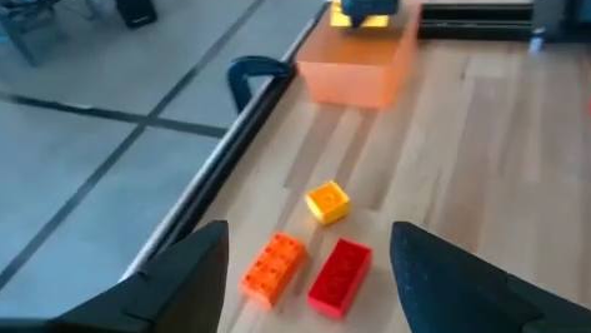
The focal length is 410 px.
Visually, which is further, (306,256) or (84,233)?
(84,233)

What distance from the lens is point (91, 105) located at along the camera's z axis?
2.466 metres

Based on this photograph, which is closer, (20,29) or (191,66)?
(191,66)

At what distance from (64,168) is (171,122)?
606 millimetres

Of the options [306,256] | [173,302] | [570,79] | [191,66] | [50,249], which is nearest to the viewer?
[173,302]

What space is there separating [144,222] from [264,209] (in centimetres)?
139.7

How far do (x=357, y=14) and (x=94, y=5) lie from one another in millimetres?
3838

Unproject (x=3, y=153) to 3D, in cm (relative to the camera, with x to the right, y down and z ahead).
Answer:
(-170.4, -7.6, 227.4)

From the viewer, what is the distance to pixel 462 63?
55.4cm

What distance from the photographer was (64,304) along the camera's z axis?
1.458 m

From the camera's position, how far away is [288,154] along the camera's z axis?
0.492 meters

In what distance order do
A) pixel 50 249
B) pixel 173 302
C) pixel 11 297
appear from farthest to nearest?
pixel 50 249 > pixel 11 297 > pixel 173 302

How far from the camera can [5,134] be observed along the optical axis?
2414mm

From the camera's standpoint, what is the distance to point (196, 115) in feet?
7.104

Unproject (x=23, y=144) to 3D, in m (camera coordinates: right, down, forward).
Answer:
(-1.600, -0.128, 2.300)

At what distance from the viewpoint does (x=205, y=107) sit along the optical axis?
2.207m

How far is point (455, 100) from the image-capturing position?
0.503 metres

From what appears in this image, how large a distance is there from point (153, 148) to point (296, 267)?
1.819 metres

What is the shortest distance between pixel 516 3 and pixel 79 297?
1.598m

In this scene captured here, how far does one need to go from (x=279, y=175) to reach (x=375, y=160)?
11.0cm

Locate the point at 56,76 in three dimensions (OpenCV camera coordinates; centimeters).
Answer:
(-172.0, -64.3, 283.9)

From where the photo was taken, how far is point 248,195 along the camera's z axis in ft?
1.499

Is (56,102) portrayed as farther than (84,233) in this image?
Yes
